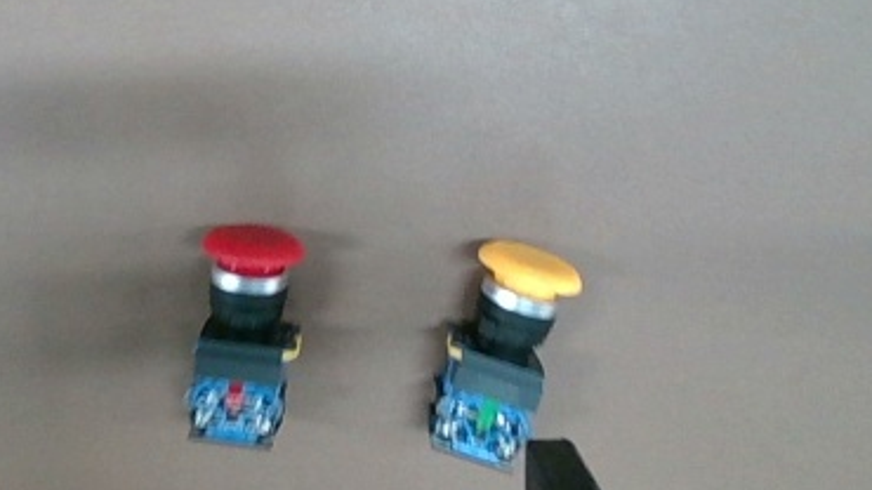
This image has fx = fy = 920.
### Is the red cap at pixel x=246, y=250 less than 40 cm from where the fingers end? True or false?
True

